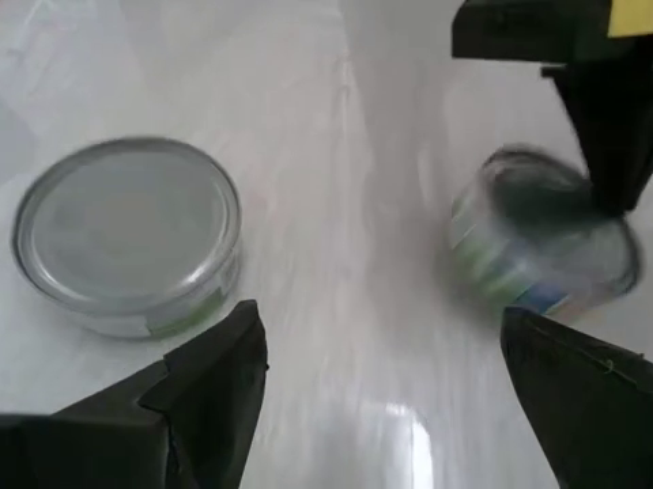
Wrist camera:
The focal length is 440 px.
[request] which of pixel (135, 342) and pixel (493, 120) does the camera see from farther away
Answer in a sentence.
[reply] Of pixel (135, 342) and pixel (493, 120), the more distant from the viewpoint is pixel (493, 120).
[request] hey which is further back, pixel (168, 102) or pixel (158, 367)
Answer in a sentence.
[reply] Of pixel (168, 102) and pixel (158, 367), the more remote from the camera is pixel (168, 102).
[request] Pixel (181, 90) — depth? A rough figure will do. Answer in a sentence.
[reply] The estimated depth of pixel (181, 90) from the camera is 27 cm.
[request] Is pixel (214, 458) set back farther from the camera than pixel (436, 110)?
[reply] no
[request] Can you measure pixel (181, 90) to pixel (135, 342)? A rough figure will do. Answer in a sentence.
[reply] Taking depth into account, pixel (181, 90) and pixel (135, 342) are 16 cm apart.
